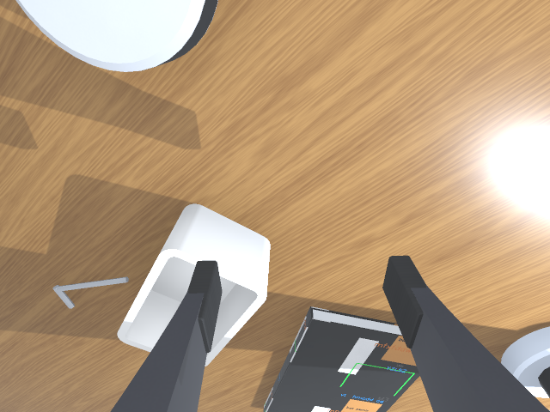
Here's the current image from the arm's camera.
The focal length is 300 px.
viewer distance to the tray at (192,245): 17.8 centimeters
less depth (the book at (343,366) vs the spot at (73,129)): the spot at (73,129)
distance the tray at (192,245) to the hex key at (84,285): 14.2 centimeters
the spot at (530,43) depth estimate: 15.4 centimeters
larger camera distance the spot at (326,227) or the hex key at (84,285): the hex key at (84,285)
